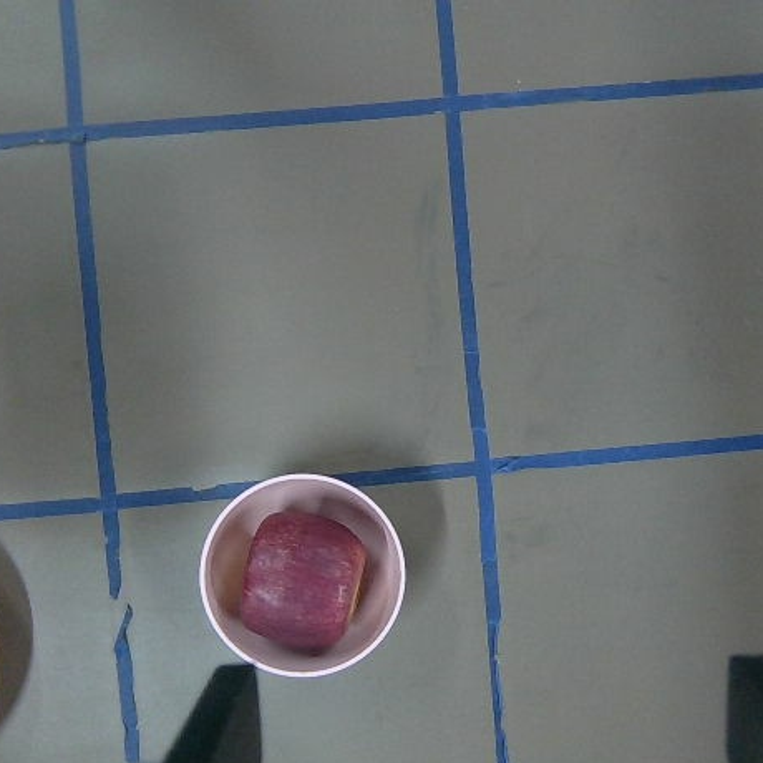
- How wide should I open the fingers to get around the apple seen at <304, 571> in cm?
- 6.8 cm.
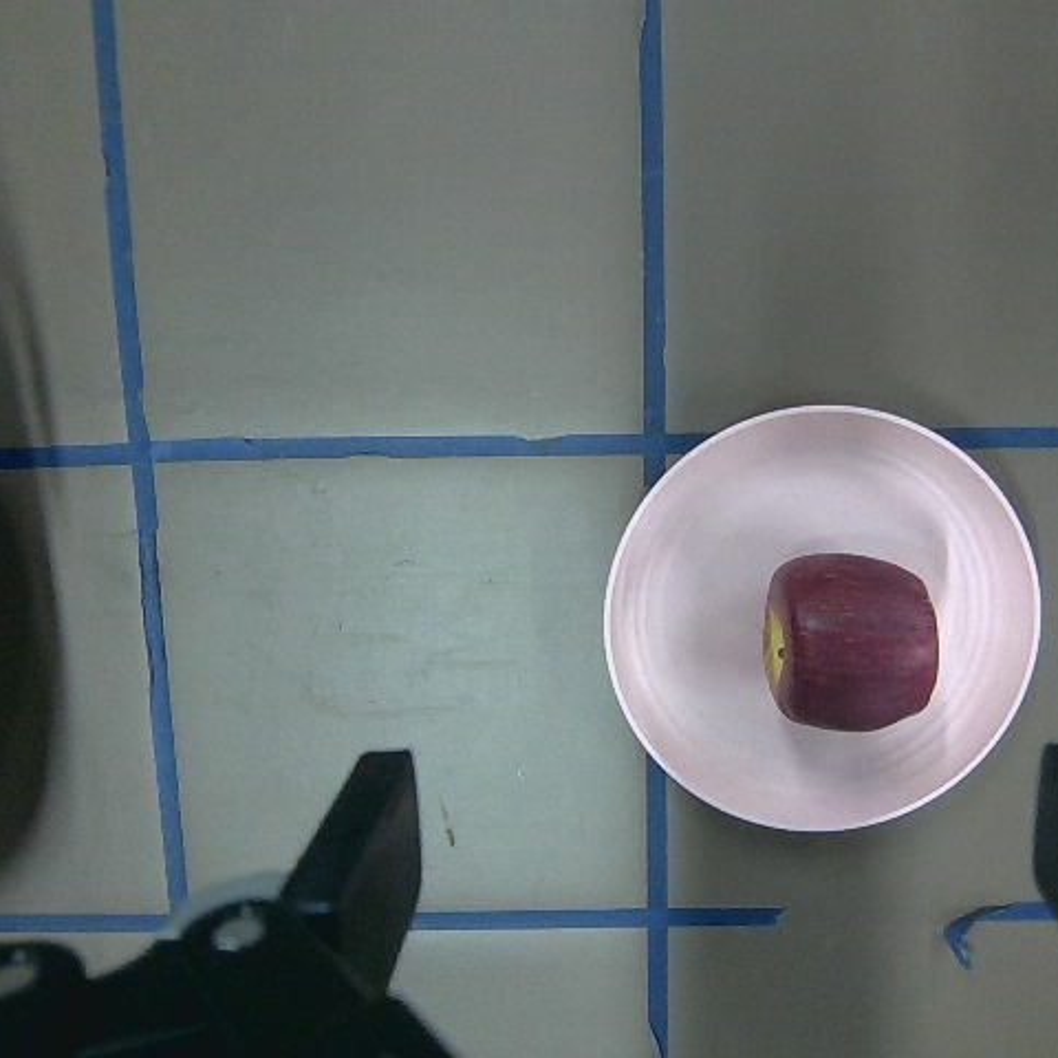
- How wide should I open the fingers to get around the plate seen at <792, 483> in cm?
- 19.7 cm.
